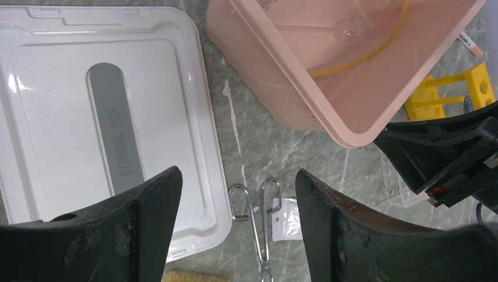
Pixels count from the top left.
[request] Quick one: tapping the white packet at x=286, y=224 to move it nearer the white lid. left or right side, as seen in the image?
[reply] Right.
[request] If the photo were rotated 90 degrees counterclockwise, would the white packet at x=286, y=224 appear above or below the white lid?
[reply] Above.
